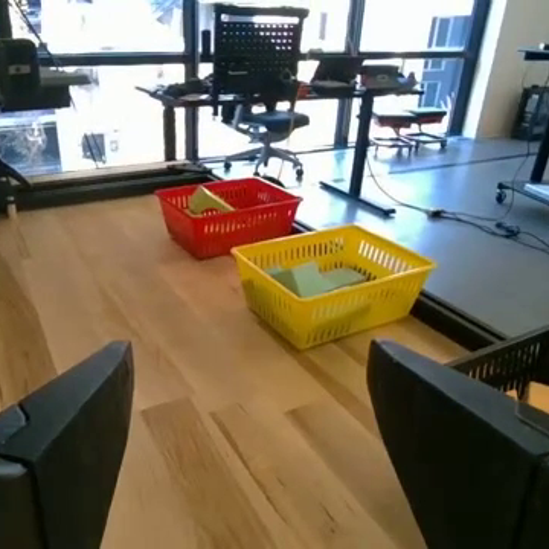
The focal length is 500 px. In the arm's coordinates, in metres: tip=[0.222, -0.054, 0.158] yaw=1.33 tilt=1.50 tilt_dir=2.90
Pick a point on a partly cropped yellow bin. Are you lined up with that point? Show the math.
Partly cropped yellow bin: pixel (319, 319)
Going straight down, the gripper lands: below the image
Gap right in the image ≈ 0.078 m
Gap up in the image ≈ 0.258 m
Image right, in the arm's axes = (cos(yaw), sin(yaw)) = (cos(1.33), sin(1.33)) = (0.238, 0.971)
Image up, in the arm's axes = (-sin(yaw), cos(yaw)) = (-0.971, 0.238)
Move = gap right × image right + gap up × image up = 0.078 × (0.238, 0.971) + 0.258 × (-0.971, 0.238) = (-0.232, 0.137) m
Goal = tip + move = (0.222, -0.054) + (-0.232, 0.137) = (-0.010, 0.083) m
Length of the move = √((-0.232)² + 0.137²) = 0.269 m
Lined up (within 0.02 m)? 0.269 ≥ 0.02, so no
